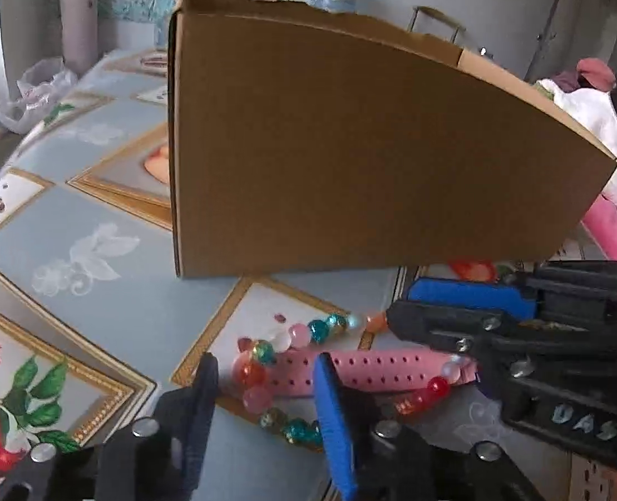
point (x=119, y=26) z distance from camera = 140.1 centimeters
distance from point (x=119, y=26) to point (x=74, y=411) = 208.9 centimeters
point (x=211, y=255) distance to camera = 14.4 centimeters
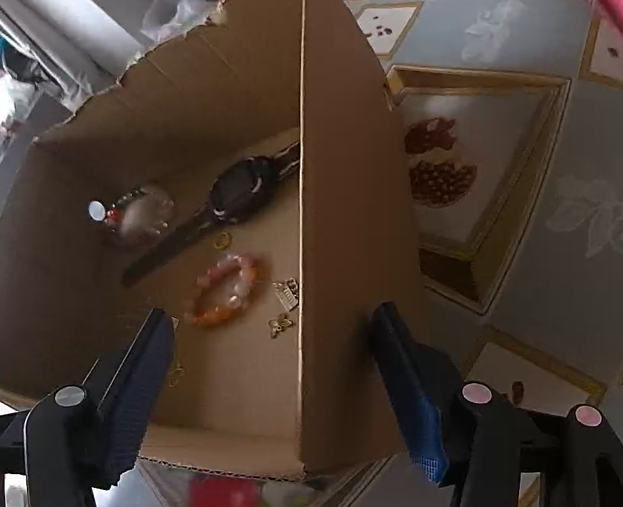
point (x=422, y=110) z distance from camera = 24.3 centimeters
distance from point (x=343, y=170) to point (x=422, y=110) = 13.8 centimeters
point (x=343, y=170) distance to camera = 13.7 centimeters
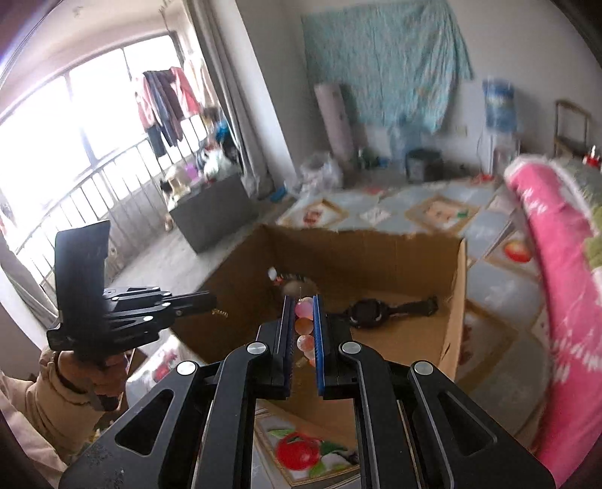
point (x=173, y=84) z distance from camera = 151.5 centimeters
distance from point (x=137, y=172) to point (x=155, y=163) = 22.7 centimeters
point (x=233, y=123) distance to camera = 158.6 centimeters
